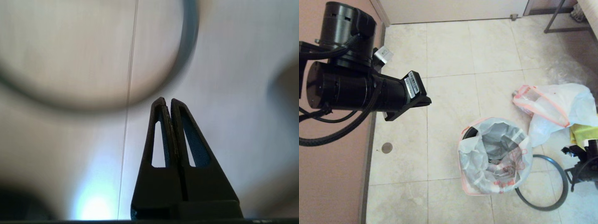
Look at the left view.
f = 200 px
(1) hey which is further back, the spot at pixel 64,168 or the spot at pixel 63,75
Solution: The farther one is the spot at pixel 64,168.
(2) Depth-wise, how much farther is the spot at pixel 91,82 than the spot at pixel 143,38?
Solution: The spot at pixel 91,82 is 35 mm farther back.
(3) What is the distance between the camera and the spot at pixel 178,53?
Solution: Around 240 mm.
